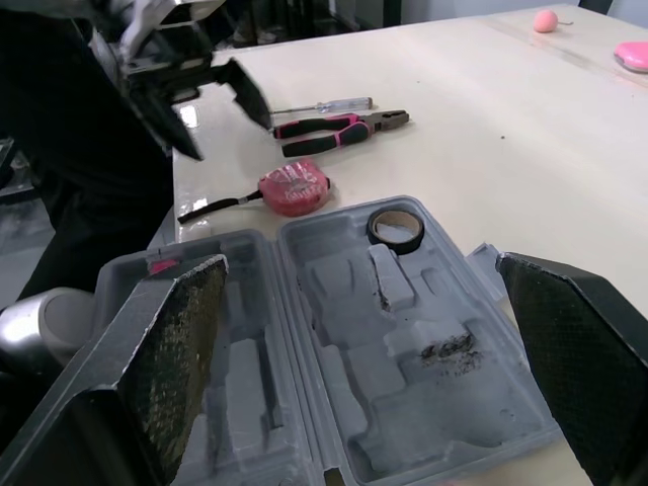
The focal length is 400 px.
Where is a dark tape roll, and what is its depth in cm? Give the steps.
Pixel: (386, 217)
Opposite edges: (368, 232), (423, 232)
Size in the image = 423 - 368 = 55 px
Real size ≈ 4.2 cm
Depth = focal length × real size / size in the image = 400 × 4.2 / 55 = 30.5 cm
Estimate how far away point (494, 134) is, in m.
0.418
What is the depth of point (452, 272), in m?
0.268
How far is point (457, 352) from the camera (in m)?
0.233
